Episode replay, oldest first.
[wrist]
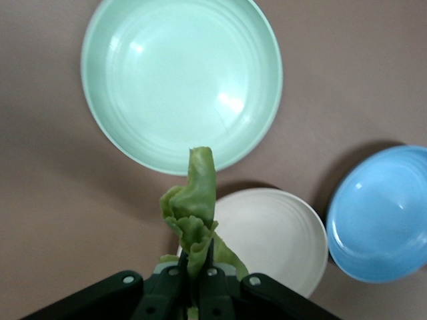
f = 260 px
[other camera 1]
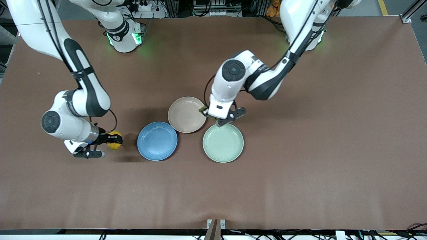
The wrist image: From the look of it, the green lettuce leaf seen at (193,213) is 129mm from the camera.
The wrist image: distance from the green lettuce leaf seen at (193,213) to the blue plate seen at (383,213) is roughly 344mm
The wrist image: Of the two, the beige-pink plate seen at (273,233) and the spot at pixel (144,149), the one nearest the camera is the spot at pixel (144,149).
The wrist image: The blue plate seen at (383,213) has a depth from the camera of 362mm.
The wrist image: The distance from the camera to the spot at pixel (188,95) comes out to 278mm.
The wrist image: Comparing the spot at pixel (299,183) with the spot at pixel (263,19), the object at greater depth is the spot at pixel (299,183).
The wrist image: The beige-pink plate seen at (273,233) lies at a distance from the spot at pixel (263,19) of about 253mm.
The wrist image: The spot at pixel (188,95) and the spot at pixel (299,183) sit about 177mm from each other.
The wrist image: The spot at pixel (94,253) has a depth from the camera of 309mm.
